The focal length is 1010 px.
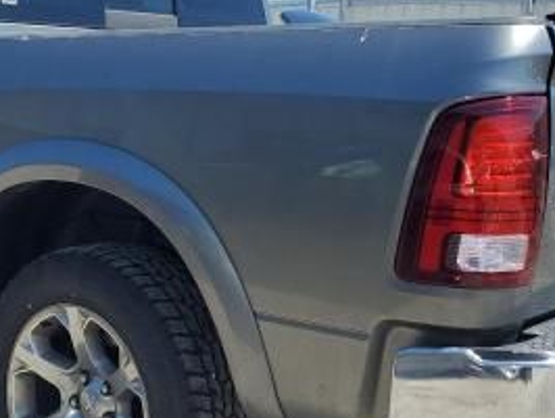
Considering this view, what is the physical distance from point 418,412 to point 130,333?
2.57 ft

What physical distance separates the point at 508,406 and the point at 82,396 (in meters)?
1.17

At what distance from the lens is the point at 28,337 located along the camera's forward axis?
2832mm

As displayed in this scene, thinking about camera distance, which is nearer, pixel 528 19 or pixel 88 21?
pixel 528 19

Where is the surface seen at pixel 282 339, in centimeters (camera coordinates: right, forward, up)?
(1, 238, -30)

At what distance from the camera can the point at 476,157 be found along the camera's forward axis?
2135mm

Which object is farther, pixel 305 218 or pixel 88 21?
pixel 88 21

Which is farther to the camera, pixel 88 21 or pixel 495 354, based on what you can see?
pixel 88 21

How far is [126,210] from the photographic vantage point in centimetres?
298

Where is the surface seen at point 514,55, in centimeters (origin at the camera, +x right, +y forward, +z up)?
(47, 214, 31)

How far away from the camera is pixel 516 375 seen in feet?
7.08

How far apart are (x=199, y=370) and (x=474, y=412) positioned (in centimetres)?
70

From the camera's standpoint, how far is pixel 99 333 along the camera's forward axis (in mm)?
2742

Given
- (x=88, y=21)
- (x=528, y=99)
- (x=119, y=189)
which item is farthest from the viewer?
(x=88, y=21)

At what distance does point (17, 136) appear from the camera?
2.79 meters

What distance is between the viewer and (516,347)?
7.28 feet

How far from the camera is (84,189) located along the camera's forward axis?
289 cm

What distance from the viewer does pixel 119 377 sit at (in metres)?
2.69

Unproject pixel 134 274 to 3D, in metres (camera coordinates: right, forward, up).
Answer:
(-0.37, 2.63, -0.17)

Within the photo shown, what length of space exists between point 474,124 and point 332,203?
13.6 inches

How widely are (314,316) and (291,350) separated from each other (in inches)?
4.3

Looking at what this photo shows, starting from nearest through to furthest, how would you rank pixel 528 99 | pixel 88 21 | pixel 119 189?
1. pixel 528 99
2. pixel 119 189
3. pixel 88 21

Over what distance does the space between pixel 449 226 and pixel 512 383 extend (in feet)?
1.13
